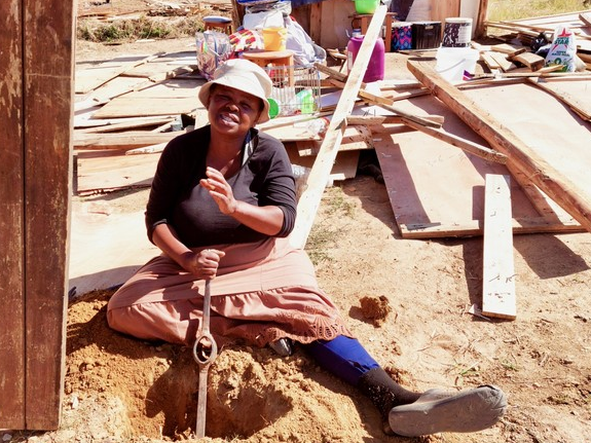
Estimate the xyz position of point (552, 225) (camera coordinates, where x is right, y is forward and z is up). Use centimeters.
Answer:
(173, 418, -3)

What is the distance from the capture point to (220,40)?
7583 millimetres

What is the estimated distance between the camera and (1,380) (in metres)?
2.25

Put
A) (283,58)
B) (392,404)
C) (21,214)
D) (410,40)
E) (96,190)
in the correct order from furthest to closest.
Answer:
1. (410,40)
2. (283,58)
3. (96,190)
4. (392,404)
5. (21,214)

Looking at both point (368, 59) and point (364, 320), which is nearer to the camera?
point (364, 320)

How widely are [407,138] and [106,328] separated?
335 cm

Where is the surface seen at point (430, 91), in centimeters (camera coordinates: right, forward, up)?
(135, 622, 130)

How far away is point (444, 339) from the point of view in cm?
320

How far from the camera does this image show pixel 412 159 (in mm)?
5101

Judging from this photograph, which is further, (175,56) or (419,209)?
(175,56)

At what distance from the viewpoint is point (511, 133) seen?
189 inches

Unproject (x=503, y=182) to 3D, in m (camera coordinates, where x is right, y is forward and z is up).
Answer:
(1.53, 4.57, 0.29)

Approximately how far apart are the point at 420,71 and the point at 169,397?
460cm

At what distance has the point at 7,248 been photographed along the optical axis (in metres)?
2.04

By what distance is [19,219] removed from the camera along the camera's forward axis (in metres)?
2.00

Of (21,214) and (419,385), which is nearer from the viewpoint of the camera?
(21,214)

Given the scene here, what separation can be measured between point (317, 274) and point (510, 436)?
63.7 inches

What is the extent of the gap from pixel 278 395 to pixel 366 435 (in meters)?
0.41

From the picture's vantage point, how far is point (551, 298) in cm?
353

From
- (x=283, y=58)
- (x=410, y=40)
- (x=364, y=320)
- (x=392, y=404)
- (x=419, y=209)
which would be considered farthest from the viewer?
(x=410, y=40)

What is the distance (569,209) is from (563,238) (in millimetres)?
337

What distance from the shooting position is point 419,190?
15.4ft

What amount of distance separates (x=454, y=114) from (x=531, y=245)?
2.06 metres
